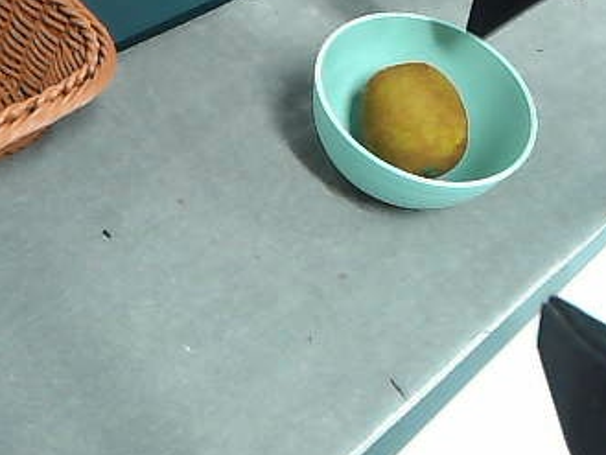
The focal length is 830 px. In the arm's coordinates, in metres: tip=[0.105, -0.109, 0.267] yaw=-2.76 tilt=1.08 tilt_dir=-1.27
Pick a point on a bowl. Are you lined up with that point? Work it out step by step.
Bowl: pixel (389, 174)
Going straight down, the gripper lands: below the image
Offset right in the image ≈ 0.109 m
Offset up in the image ≈ 0.199 m
Image right, in the arm's axes = (cos(yaw), sin(yaw)) = (cos(-2.76), sin(-2.76)) = (-0.928, -0.372)
Image up, in the arm's axes = (-sin(yaw), cos(yaw)) = (0.372, -0.928)
Move = offset right × image right + offset up × image up = 0.109 × (-0.928, -0.372) + 0.199 × (0.372, -0.928) = (-0.027, -0.225) m
Goal = tip + move = (0.105, -0.109) + (-0.027, -0.225) = (0.078, -0.334) m
Distance to move = √((-0.027)² + (-0.225)²) = 0.227 m
Lined up (within 0.02 m)? 0.227 ≥ 0.02, so no
